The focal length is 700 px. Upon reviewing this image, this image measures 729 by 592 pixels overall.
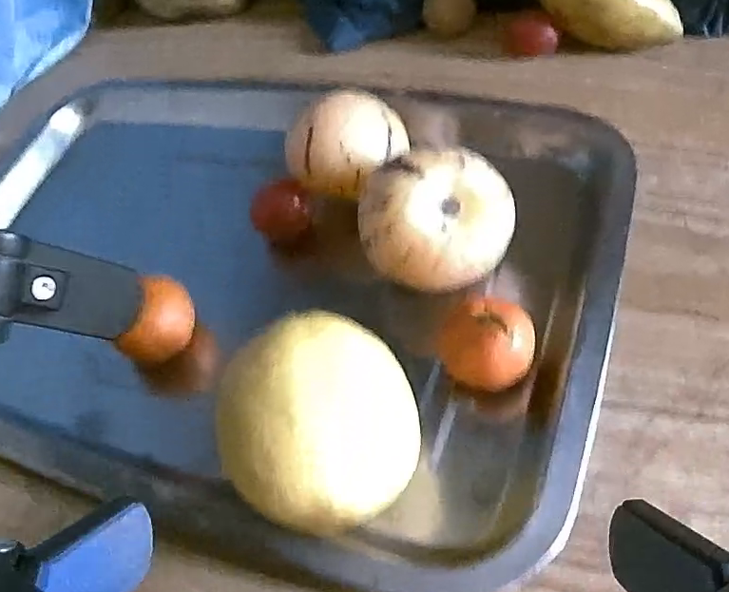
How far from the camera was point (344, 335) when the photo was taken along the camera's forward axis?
7.83 inches

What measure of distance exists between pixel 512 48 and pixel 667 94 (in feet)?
0.25

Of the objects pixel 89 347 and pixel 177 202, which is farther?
pixel 177 202

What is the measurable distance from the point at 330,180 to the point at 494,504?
12.8cm

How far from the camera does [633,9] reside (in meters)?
0.29

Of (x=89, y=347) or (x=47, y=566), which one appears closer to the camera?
(x=47, y=566)

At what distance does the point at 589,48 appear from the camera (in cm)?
32.6

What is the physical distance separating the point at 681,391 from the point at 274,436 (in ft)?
0.42

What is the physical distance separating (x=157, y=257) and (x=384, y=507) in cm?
15.7

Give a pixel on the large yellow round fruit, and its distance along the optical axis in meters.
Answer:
[320,423], 0.191 meters

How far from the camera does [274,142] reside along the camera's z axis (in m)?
0.33

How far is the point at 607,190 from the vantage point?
0.26 meters

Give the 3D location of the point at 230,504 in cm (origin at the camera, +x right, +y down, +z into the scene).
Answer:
(-4.3, 6.6, 22.2)

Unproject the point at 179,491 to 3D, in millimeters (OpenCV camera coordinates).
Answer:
(-61, 64, 226)

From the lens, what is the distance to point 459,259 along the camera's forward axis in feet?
0.76

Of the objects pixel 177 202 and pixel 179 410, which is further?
pixel 177 202

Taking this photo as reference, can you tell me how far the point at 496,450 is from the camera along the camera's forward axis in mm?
218

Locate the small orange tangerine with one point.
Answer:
(159, 318)

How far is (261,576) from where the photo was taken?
209 millimetres
